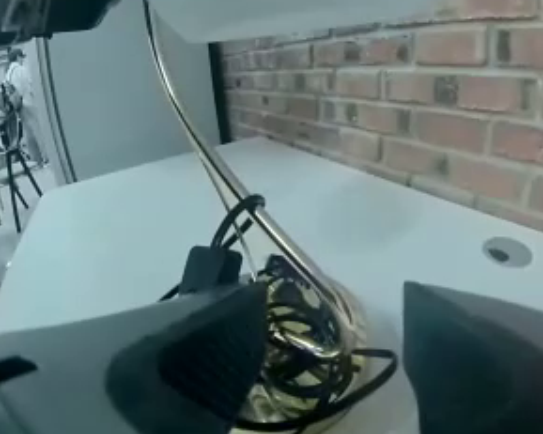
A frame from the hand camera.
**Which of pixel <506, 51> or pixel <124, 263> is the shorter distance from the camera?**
Pixel <506, 51>.

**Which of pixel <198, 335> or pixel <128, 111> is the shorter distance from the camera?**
Pixel <198, 335>.

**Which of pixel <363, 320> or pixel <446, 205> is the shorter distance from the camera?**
Pixel <363, 320>.

